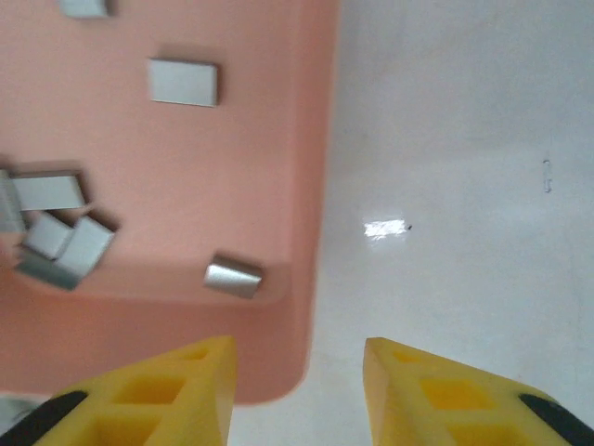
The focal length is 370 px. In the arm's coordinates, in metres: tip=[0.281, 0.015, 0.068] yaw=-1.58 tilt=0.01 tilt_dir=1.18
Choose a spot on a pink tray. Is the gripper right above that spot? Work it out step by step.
Pink tray: at (310, 186)
Where the gripper would land: (301, 250)
Gap right in the image ≈ 0.003 m
Gap up in the image ≈ 0.026 m
Image right, in the arm's axes = (cos(yaw), sin(yaw)) = (cos(-1.58), sin(-1.58)) = (-0.009, -1.000)
Image up, in the arm's axes = (-sin(yaw), cos(yaw)) = (1.000, -0.009)
Move = gap right × image right + gap up × image up = 0.003 × (-0.009, -1.000) + 0.026 × (1.000, -0.009) = (0.026, -0.003) m
Target = tip + move = (0.281, 0.015) + (0.026, -0.003) = (0.307, 0.012) m
Length of the move = √(0.026² + (-0.003)²) = 0.026 m
Lined up (within 0.02 m)? 0.026 ≥ 0.02, so no
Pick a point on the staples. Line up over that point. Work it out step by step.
Staples: at (182, 82)
Where the gripper would land: (301, 250)
Gap right in the image ≈ -0.037 m
Gap up in the image ≈ 0.062 m
Image right, in the arm's axes = (cos(yaw), sin(yaw)) = (cos(-1.58), sin(-1.58)) = (-0.009, -1.000)
Image up, in the arm's axes = (-sin(yaw), cos(yaw)) = (1.000, -0.009)
Move = gap right × image right + gap up × image up = -0.037 × (-0.009, -1.000) + 0.062 × (1.000, -0.009) = (0.062, 0.036) m
Target = tip + move = (0.281, 0.015) + (0.062, 0.036) = (0.343, 0.051) m
Length of the move = √(0.062² + 0.036²) = 0.072 m
Already lined up (within 0.02 m)? 0.072 ≥ 0.02, so no
